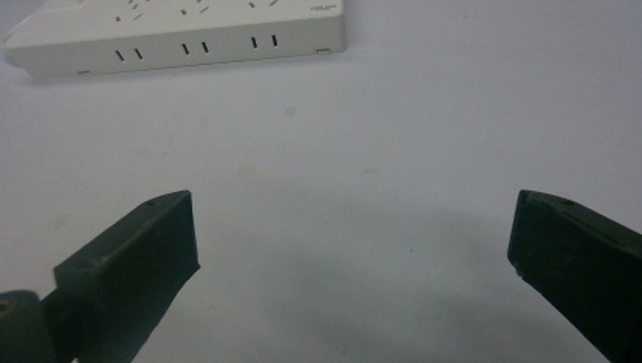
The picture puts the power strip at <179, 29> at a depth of 19.5 cm.
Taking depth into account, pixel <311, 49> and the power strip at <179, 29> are 7.9 cm apart.
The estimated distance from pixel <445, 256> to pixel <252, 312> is 7.5 cm.
